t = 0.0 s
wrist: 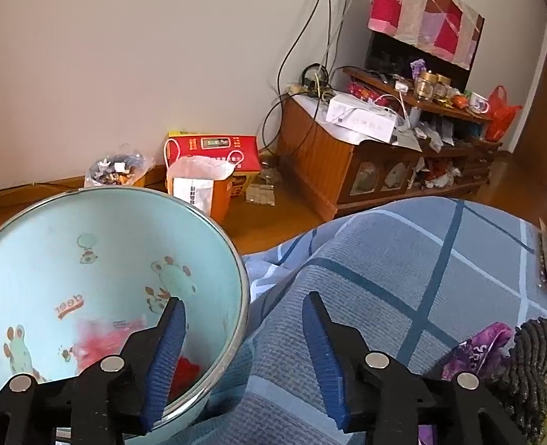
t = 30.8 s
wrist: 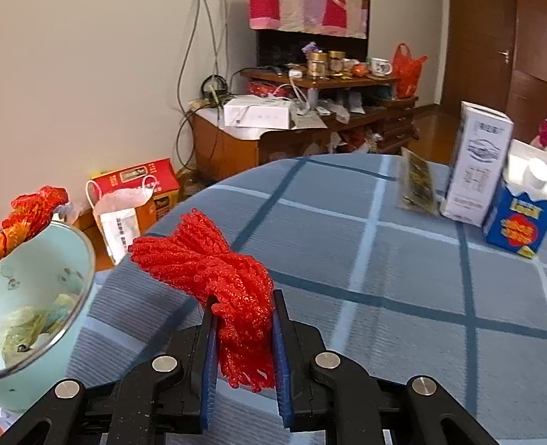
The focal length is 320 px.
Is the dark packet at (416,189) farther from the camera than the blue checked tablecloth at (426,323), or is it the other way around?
the dark packet
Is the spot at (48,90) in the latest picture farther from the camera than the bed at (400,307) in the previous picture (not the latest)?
yes
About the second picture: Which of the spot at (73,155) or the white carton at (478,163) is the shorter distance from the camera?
the white carton at (478,163)
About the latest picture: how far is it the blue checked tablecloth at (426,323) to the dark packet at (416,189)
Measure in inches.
7.6 inches
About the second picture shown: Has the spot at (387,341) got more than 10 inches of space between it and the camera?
no
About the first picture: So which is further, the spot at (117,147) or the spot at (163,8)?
the spot at (117,147)
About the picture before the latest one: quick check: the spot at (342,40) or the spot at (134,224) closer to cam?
the spot at (134,224)
